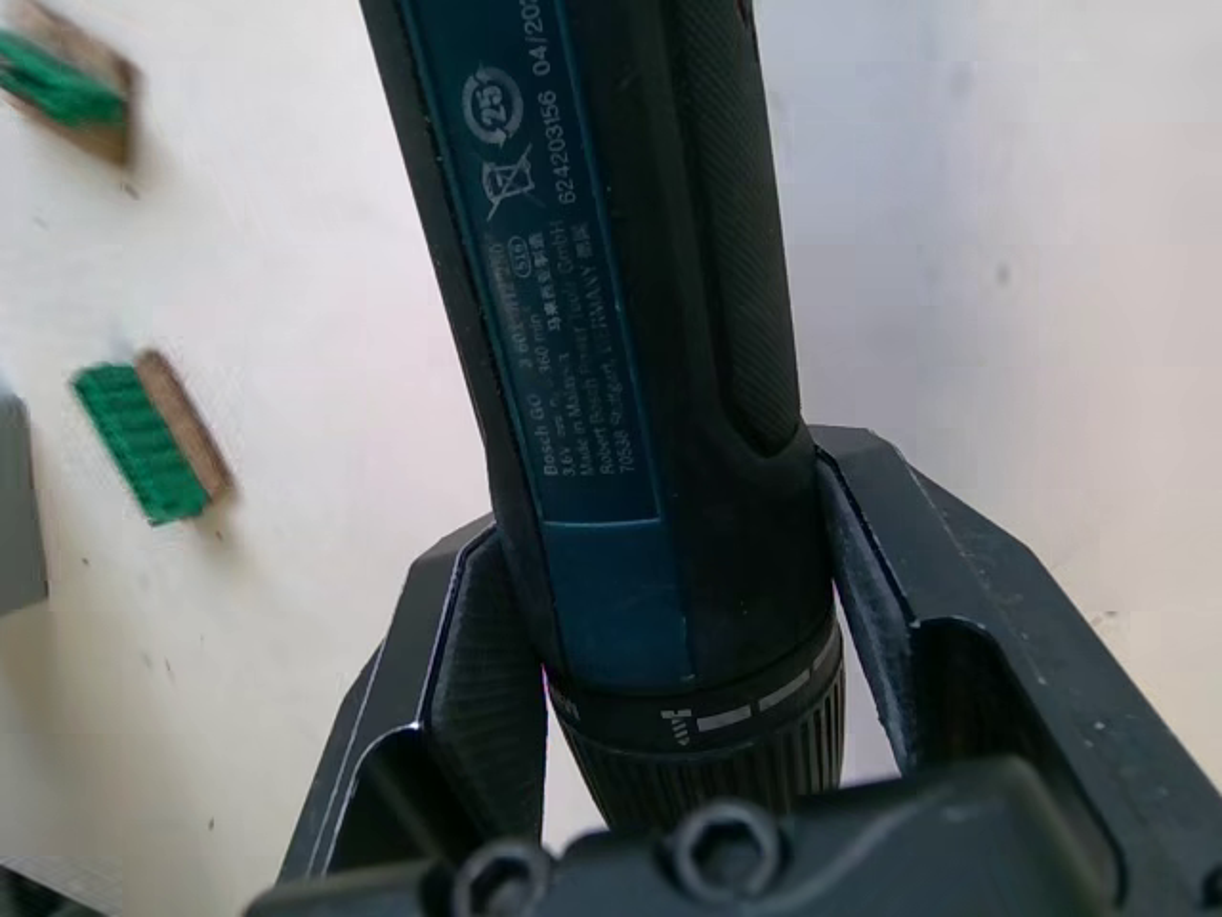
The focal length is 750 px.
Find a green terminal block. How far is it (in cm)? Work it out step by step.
Position in the image: (149, 459)
Opposite edges: (97, 367), (184, 518)
Apparent size = sqrt((184 - 97)^2 + (518 - 367)^2) = 174 px
Physical size: about 4.6 cm
Distance = focal length * physical size / apparent size = 750 * 4.6 / 174 = 19.8 cm
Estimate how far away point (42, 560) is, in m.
0.246
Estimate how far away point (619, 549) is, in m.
0.072
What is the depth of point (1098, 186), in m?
0.111
